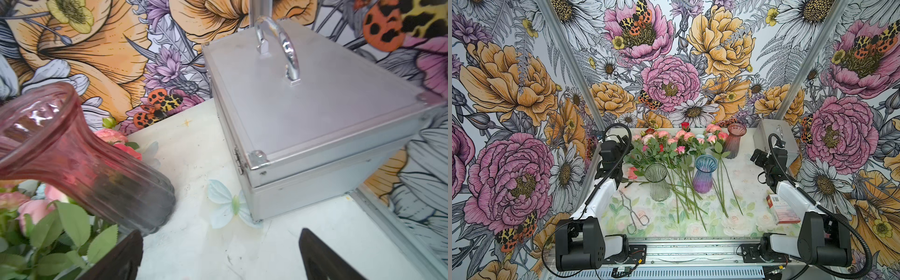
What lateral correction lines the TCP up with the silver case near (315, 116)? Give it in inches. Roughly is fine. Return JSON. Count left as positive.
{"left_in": -3}

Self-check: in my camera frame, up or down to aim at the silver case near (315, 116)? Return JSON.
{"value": "up"}

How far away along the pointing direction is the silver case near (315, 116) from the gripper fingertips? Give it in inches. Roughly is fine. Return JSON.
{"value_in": 3}

